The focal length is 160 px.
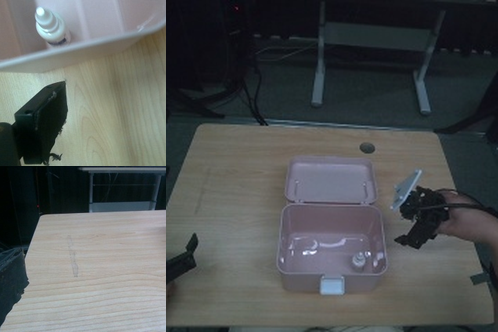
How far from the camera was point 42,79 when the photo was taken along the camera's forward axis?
23.4cm

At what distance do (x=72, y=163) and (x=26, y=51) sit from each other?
167 millimetres

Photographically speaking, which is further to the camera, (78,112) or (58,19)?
(78,112)

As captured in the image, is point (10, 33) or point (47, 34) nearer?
point (47, 34)

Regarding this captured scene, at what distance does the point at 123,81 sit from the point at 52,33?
0.115 meters

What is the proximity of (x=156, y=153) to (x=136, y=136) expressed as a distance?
0.138ft

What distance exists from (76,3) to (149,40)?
4.47 inches

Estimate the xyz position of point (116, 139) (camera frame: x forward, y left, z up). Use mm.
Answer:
(232, -49, -81)

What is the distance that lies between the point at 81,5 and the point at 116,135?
0.188m

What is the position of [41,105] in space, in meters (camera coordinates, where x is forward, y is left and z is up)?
(0.074, 0.017, -0.010)

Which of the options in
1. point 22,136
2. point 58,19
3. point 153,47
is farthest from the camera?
point 153,47

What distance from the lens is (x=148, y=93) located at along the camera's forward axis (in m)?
0.228

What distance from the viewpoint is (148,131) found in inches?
9.05

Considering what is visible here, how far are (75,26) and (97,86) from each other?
0.284 ft

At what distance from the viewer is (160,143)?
23.0 cm

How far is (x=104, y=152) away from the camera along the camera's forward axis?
233 millimetres

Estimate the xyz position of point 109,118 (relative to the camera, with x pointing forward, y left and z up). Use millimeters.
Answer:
(231, -38, -50)

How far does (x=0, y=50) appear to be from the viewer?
226 mm

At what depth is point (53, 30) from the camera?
0.166 m

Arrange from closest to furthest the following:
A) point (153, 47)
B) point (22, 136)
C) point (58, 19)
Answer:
point (22, 136) < point (58, 19) < point (153, 47)

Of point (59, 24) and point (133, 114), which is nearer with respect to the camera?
point (59, 24)

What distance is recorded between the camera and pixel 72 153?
0.772ft

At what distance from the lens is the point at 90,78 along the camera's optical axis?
0.757 ft
